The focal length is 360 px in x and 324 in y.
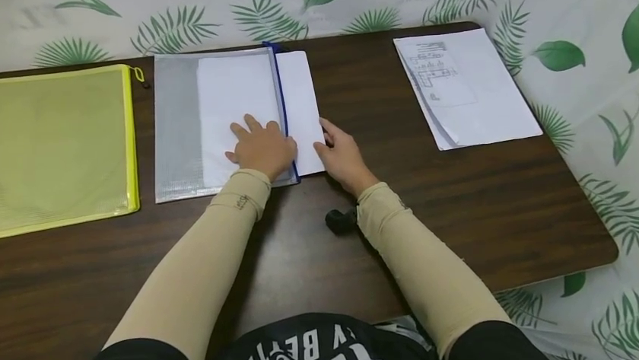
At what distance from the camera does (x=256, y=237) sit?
0.588 metres

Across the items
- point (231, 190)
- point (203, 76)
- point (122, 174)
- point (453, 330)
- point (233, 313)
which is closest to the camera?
point (453, 330)

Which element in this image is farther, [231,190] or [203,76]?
[203,76]

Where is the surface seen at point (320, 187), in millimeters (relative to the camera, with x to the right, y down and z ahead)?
(2, 13, 619)

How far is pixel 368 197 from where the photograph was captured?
20.56 inches

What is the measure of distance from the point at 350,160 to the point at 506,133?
1.107 feet

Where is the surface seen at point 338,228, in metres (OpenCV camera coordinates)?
(0.031, 0.084, 0.577)

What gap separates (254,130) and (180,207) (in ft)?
0.595

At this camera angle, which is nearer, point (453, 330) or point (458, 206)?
point (453, 330)

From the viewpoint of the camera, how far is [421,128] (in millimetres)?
687

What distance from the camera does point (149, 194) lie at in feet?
1.919

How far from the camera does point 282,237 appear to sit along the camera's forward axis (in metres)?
0.582

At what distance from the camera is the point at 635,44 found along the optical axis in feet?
1.619

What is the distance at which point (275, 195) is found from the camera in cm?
61.4

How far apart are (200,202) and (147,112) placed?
0.718 ft

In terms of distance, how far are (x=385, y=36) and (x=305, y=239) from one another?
521 millimetres

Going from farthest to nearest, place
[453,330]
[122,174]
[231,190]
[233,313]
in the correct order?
[122,174], [233,313], [231,190], [453,330]

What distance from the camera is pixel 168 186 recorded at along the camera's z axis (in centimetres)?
59.0

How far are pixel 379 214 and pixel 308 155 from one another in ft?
0.612

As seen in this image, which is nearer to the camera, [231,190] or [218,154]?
[231,190]

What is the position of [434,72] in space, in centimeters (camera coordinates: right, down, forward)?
(23.9, -24.9, 74.1)

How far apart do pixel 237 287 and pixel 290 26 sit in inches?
21.73

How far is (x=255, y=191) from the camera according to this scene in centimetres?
47.6
